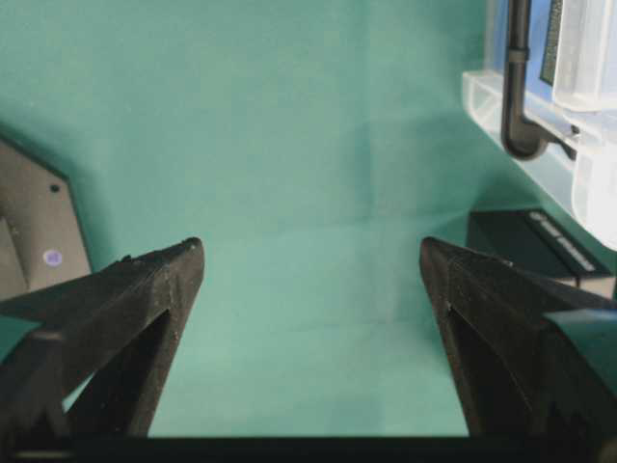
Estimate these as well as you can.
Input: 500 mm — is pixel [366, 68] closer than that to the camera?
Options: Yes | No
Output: Yes
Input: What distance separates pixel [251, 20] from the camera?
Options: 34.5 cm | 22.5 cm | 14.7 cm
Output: 34.5 cm
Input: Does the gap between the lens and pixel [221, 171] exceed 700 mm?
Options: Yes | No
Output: No
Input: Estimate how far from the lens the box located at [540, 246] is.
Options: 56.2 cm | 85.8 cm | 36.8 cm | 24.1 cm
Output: 36.8 cm
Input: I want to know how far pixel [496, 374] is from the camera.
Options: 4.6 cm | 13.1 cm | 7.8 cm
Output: 13.1 cm
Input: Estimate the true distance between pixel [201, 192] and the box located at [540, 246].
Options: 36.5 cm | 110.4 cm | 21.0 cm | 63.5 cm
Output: 21.0 cm
